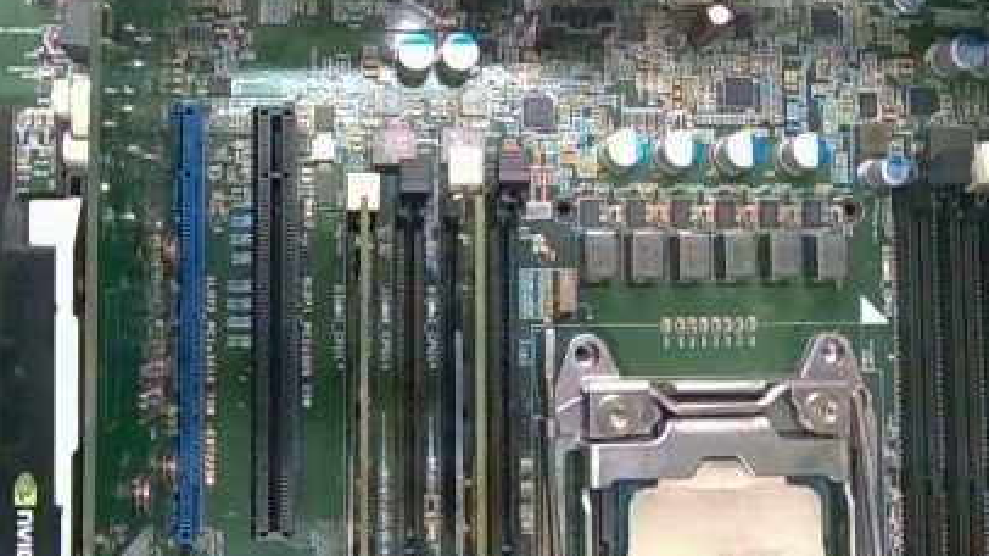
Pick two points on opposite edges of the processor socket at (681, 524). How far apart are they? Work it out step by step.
Actual size ≈ 6.9 cm
Edge pixels: (568, 524), (873, 524)
Size in the image = 873 - 568 = 305 px
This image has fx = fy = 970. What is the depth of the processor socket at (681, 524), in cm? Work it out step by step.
Distance from the camera = focal length × actual size / size in the image = 970 × 6.9 / 305 = 21.9 cm
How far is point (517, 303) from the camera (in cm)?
21.0
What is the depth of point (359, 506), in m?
0.203
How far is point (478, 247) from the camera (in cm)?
20.6
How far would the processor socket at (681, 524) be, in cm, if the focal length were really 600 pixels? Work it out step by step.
Distance from the camera = focal length × actual size / size in the image = 600 × 6.9 / 305 = 13.6 cm
